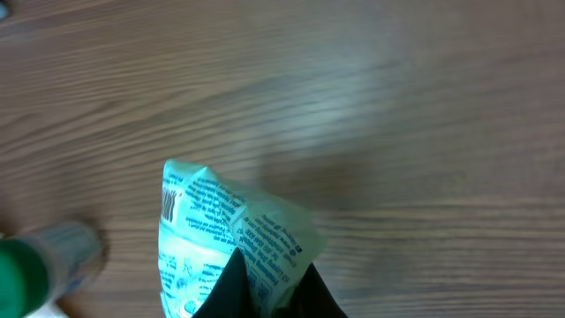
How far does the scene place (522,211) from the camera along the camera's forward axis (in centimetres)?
22.5

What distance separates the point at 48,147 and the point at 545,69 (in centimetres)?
45.7

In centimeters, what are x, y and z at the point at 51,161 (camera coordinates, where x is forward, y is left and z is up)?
(30.0, 24.2, -0.4)

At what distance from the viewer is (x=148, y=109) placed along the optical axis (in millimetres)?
276

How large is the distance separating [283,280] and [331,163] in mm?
187

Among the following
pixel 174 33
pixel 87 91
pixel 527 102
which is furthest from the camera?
pixel 87 91

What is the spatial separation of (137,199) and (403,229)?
0.824 ft

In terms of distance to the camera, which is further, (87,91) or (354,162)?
(87,91)

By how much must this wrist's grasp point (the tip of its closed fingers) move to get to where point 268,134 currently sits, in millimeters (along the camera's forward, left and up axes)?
(162, 10, 55)

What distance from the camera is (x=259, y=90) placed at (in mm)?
256

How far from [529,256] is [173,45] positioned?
13.91 inches

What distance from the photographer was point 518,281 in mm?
229

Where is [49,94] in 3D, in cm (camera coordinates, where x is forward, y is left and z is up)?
(29.5, 23.9, 6.5)

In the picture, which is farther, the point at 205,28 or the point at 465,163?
the point at 205,28

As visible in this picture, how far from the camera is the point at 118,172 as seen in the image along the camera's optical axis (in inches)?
11.28

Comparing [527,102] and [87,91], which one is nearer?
[527,102]

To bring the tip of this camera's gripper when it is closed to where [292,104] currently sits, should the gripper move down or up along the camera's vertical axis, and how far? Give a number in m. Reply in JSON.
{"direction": "up", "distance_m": 0.081}

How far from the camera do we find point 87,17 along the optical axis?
0.28 metres

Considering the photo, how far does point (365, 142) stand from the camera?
0.24 m

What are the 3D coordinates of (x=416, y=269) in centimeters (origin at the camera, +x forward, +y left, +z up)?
(24.2, -11.6, -9.6)

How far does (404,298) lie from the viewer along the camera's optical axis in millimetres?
246

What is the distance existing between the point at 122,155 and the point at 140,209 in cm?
5.7

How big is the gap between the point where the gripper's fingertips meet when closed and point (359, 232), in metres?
0.17

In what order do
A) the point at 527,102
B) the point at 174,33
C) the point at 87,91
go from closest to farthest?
the point at 527,102
the point at 174,33
the point at 87,91

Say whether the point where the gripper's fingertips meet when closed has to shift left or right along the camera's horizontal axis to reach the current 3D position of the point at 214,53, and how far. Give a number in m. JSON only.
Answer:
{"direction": "left", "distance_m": 0.059}

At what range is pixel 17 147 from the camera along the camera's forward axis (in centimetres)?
30.6

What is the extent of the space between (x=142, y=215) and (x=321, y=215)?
0.18 meters
